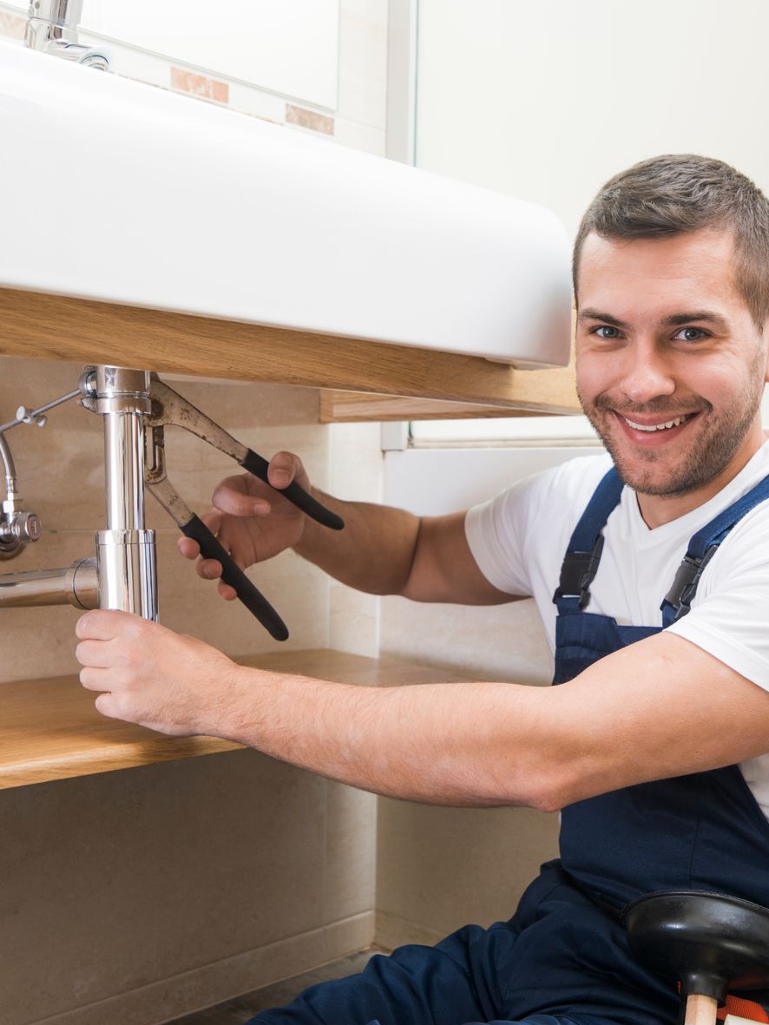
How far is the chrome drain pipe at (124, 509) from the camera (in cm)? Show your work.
Edges: (117, 366), (128, 613)
Real span ≈ 21.6 cm
Span in the image = √((128 - 117)² + (613 - 366)²) = 247 px
Focal length ≈ 1140 px
Distance from the camera = focal length × real span / span in the image = 1140 × 21.6 / 247 = 99.7 cm
